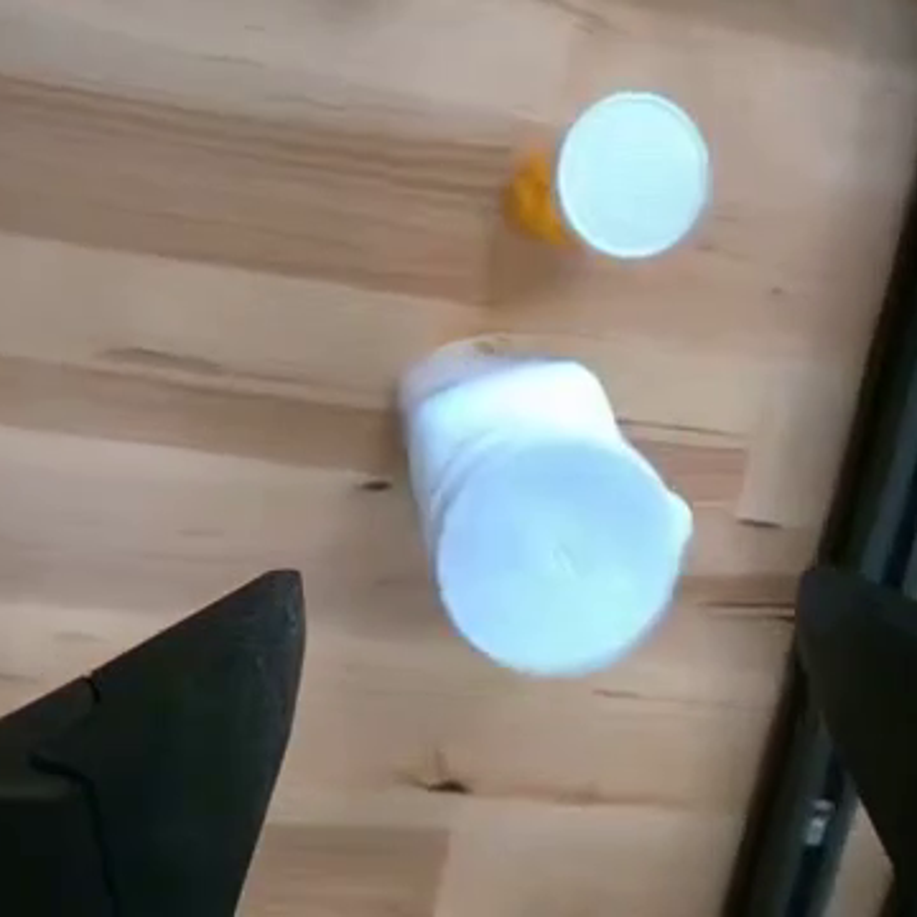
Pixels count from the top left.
In reality, the white cap is 3 centimeters wide.
The Euclidean distance from the white cap at column 617, row 179 to the small white round bottle at column 543, row 520 measures 6 centimeters.
